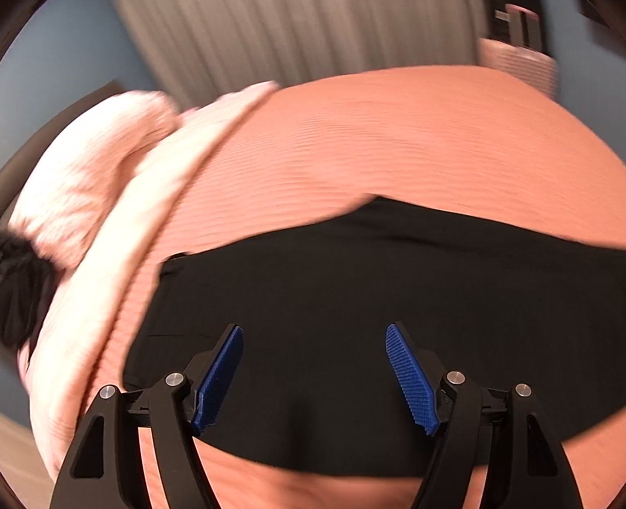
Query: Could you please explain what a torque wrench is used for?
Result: A torque wrench is used to tighten a bolt or nut to a specific torque.
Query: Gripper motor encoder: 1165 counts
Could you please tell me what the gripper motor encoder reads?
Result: 1165 counts
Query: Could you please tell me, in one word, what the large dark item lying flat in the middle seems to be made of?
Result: Fabric
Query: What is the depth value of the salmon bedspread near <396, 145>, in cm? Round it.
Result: 37
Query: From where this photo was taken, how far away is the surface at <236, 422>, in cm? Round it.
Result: 18
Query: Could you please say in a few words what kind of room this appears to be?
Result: A bedroom
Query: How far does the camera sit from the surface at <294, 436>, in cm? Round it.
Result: 17
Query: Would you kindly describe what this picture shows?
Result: A two-fingered gripper with blue pads is held over a piece of black cloth spread out on a bed with a salmon-pink cover, with a pillow on the left and a grey curtain behind.
